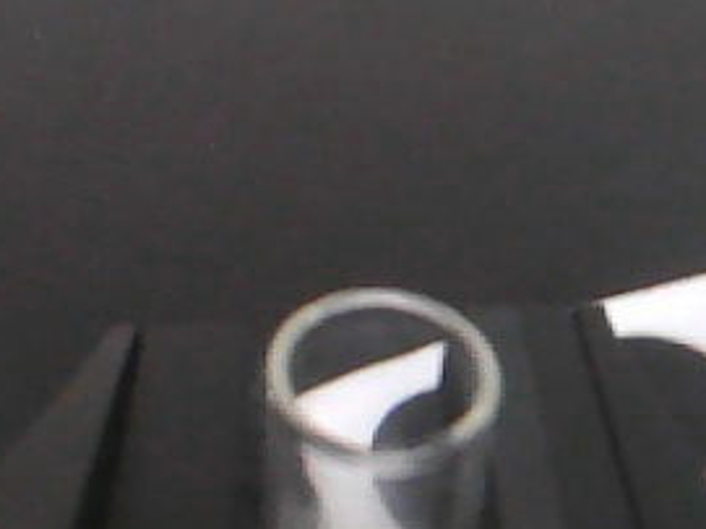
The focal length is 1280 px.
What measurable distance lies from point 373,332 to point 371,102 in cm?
27.0

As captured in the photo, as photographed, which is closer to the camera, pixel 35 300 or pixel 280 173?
pixel 35 300

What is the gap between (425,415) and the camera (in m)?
0.127

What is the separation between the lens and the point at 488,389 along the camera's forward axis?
0.323ft

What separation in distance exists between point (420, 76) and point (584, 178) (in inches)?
2.52

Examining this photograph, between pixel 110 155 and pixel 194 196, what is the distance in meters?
0.028

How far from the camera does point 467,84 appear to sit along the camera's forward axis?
15.41 inches

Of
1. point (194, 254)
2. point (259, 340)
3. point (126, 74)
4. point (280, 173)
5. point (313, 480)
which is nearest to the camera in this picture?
point (313, 480)

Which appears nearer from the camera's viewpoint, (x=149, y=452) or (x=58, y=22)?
(x=149, y=452)

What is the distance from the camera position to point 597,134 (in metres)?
0.378

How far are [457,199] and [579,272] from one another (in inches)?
1.56

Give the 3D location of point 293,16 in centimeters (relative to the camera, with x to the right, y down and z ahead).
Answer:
(-1.9, -8.1, 41.4)

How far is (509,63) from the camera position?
15.86 inches

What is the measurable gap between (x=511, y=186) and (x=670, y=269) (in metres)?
0.049

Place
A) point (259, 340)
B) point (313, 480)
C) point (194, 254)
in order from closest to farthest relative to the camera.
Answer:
point (313, 480) → point (259, 340) → point (194, 254)

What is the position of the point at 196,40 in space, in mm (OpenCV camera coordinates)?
(-49, -70, 397)

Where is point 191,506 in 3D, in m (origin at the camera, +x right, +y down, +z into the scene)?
(-0.011, 0.016, 0.090)

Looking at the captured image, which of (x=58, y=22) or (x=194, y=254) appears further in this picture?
(x=58, y=22)

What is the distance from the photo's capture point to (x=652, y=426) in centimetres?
9.6

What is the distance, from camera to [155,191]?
1.111 feet

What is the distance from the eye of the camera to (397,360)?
0.121 metres

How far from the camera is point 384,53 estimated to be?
40.2 cm

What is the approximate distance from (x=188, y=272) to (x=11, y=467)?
8.91 inches
